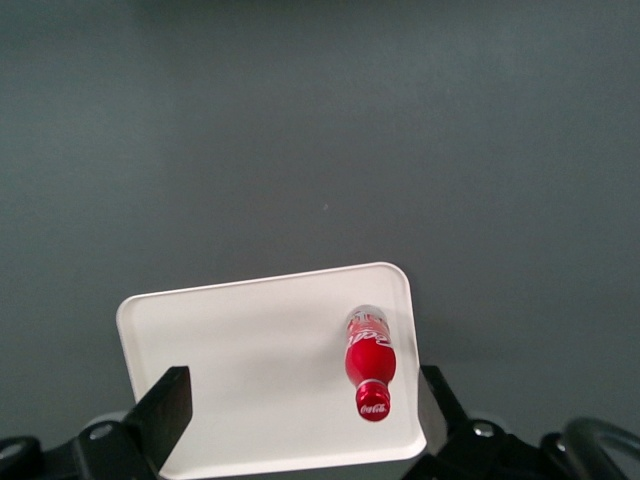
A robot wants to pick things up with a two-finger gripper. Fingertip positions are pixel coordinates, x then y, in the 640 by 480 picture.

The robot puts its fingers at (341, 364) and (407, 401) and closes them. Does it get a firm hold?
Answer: Yes

